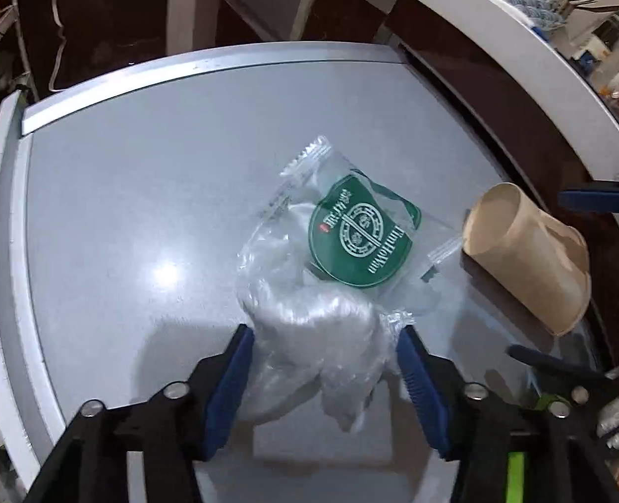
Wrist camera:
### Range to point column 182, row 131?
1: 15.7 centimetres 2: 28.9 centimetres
1

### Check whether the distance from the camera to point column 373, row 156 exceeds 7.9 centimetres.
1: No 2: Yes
2

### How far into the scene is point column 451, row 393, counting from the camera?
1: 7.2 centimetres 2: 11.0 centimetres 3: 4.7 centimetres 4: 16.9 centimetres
1

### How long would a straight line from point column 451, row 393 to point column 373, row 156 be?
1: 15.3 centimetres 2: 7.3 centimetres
1

